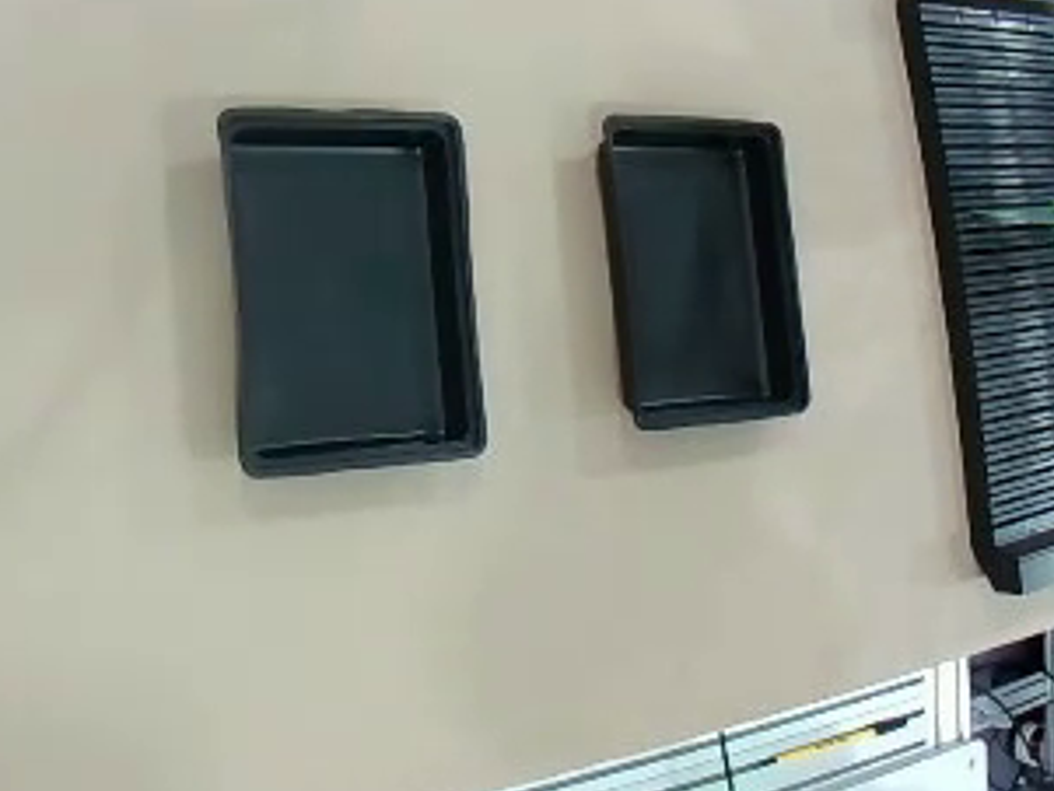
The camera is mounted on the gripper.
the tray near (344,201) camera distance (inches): 27
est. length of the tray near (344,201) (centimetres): 19
